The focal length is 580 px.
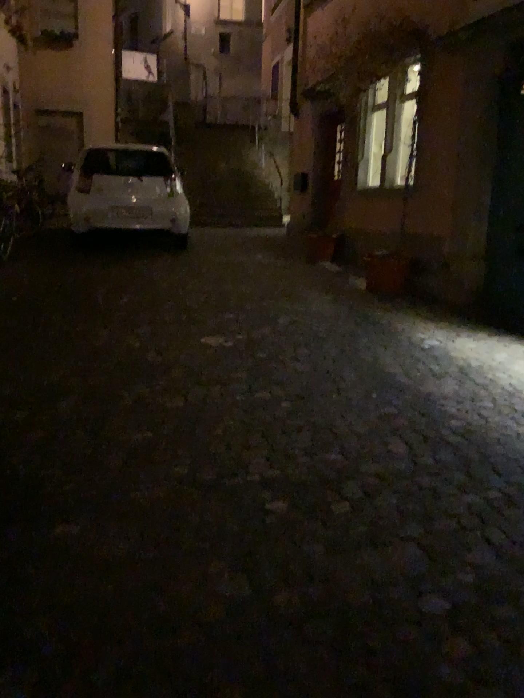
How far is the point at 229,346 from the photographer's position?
4.25m

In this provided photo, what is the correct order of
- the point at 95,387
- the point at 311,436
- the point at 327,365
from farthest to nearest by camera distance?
the point at 327,365 → the point at 95,387 → the point at 311,436

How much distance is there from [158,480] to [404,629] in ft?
4.00

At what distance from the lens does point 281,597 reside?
1813 mm

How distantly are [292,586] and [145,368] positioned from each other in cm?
218

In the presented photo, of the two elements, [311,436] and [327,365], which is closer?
[311,436]

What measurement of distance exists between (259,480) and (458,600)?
980 mm

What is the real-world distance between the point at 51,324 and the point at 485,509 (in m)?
3.50

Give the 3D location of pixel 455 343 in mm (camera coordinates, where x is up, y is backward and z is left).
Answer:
(-17, -4426, -1490)

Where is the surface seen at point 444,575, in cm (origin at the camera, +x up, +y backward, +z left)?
(-78, -193, -61)

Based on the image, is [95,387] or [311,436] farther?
[95,387]

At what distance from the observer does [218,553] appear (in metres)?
2.05

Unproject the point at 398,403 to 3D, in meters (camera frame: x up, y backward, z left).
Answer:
(-0.36, -3.34, -0.79)

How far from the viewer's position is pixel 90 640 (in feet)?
5.56

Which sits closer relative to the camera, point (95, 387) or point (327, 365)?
point (95, 387)

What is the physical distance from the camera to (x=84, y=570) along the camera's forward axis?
1.96 meters

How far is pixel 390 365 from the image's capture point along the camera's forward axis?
395 cm

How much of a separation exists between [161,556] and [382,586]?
2.51ft

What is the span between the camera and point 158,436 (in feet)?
9.58

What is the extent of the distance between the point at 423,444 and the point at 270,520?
1.00 meters

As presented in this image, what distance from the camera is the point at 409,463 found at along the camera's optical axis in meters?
2.67

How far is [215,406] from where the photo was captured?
3.27 m

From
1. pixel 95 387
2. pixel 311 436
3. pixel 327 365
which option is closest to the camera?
pixel 311 436
